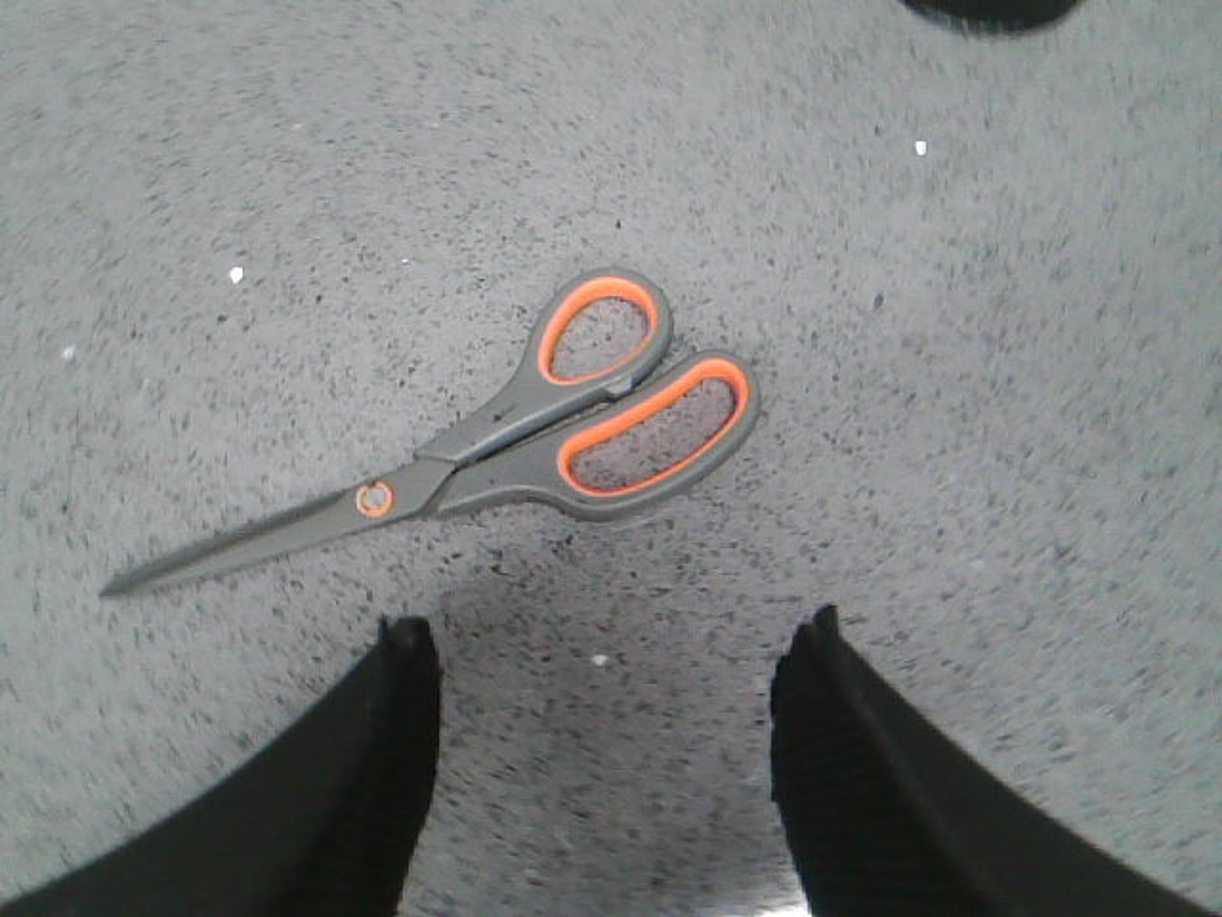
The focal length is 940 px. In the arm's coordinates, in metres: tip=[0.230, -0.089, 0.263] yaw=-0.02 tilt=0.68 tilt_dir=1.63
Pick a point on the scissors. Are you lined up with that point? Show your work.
Scissors: at (503, 453)
Going straight down, the gripper lands at: (624, 716)
Gap right in the image ≈ -0.037 m
Gap up in the image ≈ 0.074 m
Image right, in the arm's axes = (cos(yaw), sin(yaw)) = (cos(-0.02), sin(-0.02)) = (1.000, -0.020)
Image up, in the arm's axes = (-sin(yaw), cos(yaw)) = (0.020, 1.000)
Move = gap right × image right + gap up × image up = -0.037 × (1.000, -0.020) + 0.074 × (0.020, 1.000) = (-0.036, 0.075) m
Target = tip + move = (0.230, -0.089) + (-0.036, 0.075) = (0.194, -0.014) m
Length of the move = √((-0.036)² + 0.075²) = 0.083 m
Lined up (within 0.02 m)? 0.083 ≥ 0.02, so no
